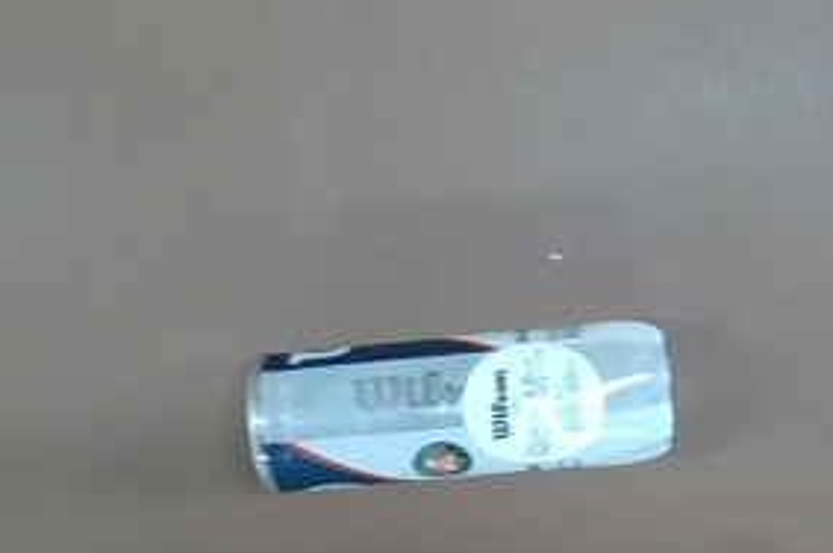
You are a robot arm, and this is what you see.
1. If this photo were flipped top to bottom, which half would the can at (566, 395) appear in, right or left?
right
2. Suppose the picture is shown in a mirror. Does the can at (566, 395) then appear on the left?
yes
